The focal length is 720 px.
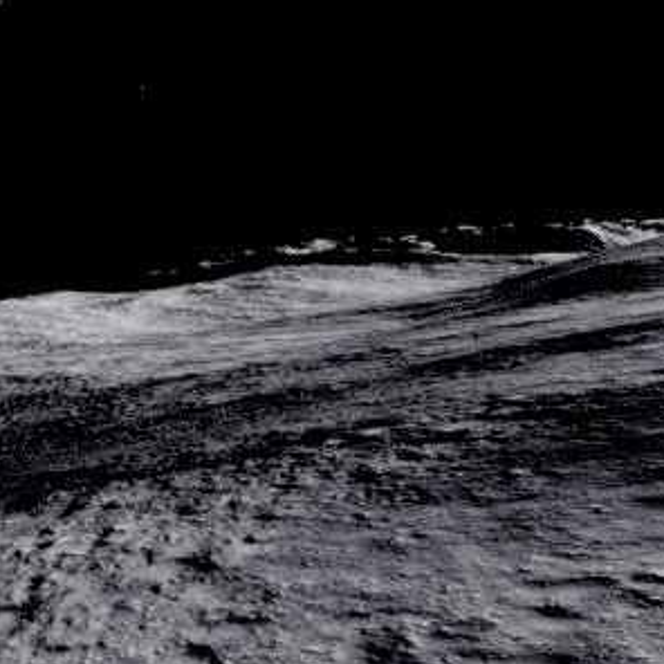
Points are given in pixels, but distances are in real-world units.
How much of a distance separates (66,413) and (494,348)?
129 ft

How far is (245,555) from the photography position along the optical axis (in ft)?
41.2

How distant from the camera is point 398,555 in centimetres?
1107

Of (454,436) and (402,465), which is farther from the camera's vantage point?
(454,436)

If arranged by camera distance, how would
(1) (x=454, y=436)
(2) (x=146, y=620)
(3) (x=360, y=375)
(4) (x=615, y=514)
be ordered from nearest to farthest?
1. (2) (x=146, y=620)
2. (4) (x=615, y=514)
3. (1) (x=454, y=436)
4. (3) (x=360, y=375)

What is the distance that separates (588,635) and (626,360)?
19724mm

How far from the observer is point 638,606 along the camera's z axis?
26.0 feet

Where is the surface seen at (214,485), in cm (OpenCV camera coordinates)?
(-353, 466, 2072)

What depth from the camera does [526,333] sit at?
4653 centimetres

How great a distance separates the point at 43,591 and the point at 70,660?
4371 mm

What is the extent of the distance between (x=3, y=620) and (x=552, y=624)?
28.3ft

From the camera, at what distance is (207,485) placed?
2097cm

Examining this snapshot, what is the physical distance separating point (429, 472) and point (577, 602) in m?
8.42

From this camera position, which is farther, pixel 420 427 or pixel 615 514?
pixel 420 427

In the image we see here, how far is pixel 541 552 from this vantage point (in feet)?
33.3

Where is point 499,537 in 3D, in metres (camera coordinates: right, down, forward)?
(2.49, 3.21, 11.17)

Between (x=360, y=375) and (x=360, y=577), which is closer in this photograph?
(x=360, y=577)

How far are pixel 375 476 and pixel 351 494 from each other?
1.51 m

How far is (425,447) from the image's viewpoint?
1959 cm

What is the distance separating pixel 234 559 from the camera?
1239 centimetres

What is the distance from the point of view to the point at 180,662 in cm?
799

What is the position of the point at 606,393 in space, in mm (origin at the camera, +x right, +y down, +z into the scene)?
(7205, 1885, 20801)

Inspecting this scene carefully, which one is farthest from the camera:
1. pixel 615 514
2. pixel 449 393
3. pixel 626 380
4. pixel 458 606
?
pixel 449 393
